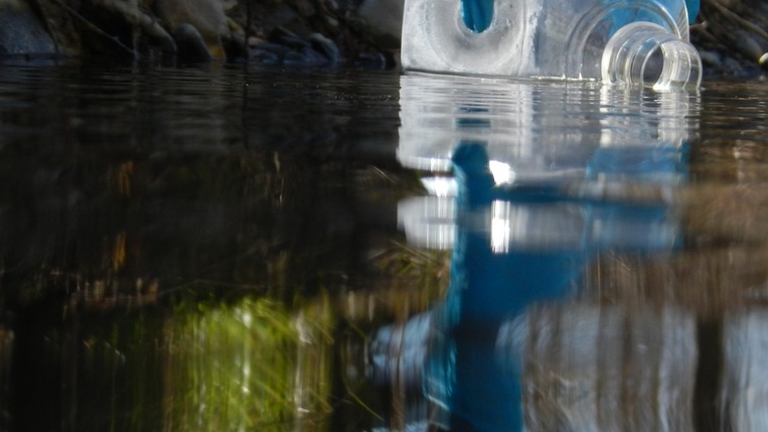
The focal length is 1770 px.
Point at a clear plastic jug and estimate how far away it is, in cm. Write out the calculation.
Pixel: (551, 16)
Endpoints: (406, 4), (685, 30)
Size in the image = sqrt((685 - 406)**2 + (30 - 4)**2) = 280 px
Physical size ~ 18.0 cm
Distance = focal length * physical size / size in the image = 1770 * 18.0 / 280 = 113.8 cm
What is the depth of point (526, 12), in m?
1.147
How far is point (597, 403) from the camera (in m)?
0.493
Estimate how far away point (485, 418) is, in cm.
49.0
